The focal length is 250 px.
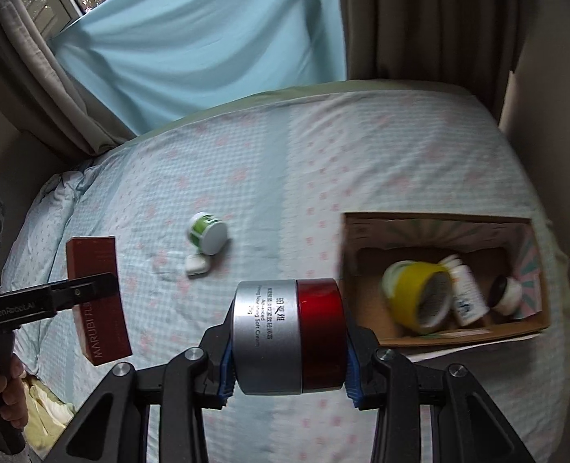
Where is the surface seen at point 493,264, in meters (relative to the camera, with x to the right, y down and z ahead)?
(0.355, 0.051, 0.309)

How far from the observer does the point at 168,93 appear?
91.7cm

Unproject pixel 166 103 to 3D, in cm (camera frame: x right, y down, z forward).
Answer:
(-55.7, -61.1, 96.9)

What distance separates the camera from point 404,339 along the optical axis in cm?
24.9

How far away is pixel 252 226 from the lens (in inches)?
19.11

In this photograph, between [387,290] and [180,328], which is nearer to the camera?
[387,290]

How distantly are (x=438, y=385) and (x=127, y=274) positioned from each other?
636 mm

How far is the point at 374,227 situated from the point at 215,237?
284mm

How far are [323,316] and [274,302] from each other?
19 mm

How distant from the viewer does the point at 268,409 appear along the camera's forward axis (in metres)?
0.314

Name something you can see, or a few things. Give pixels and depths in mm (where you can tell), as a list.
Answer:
- light blue curtain (206, 47): 740 mm
- red-and-silver cream jar (289, 336): 82 mm
- yellow tape roll (413, 291): 270 mm
- cardboard box (442, 334)
- white bottle (466, 291): 277 mm

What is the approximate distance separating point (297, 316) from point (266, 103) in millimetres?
710

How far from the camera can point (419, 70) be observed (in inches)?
23.53

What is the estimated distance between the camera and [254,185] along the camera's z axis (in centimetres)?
53.2

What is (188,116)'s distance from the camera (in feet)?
2.552

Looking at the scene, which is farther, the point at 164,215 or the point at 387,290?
the point at 164,215

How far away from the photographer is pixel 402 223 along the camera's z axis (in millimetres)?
317

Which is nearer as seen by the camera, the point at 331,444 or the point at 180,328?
the point at 331,444
